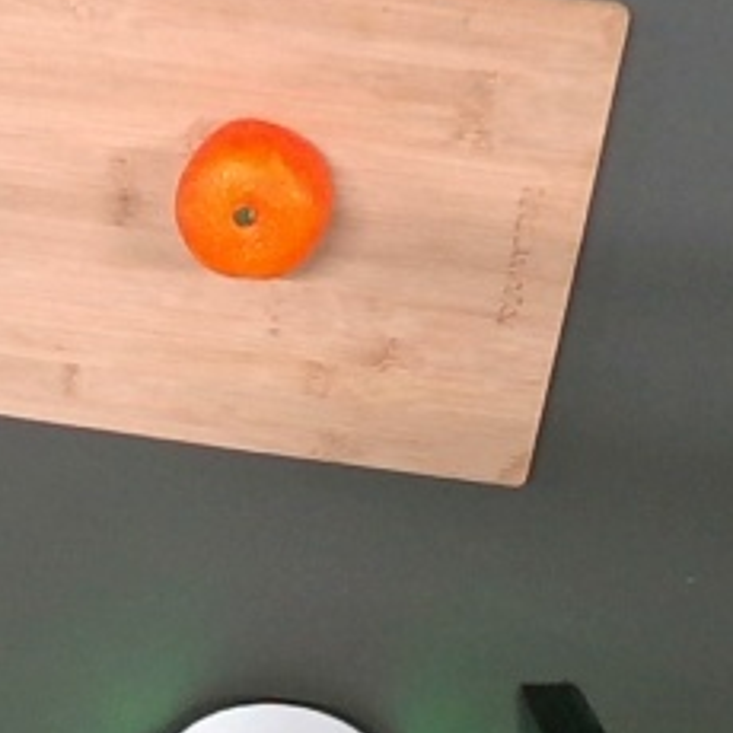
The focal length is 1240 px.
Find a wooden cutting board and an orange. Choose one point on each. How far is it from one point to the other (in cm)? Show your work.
Wooden cutting board: pixel (55, 65), depth ≈ 56.0 cm
Orange: pixel (253, 199), depth ≈ 51.4 cm
Offset across the image ≈ 11.0 cm
Depth offset = 56.0 − 51.4 = 4.6 cm
Total distance = √(offset across the image² + depth offset²) = √(11.0² + 4.6²) = 11.9 cm
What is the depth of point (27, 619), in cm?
68.1
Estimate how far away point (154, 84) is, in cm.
55.9
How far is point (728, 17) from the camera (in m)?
0.540
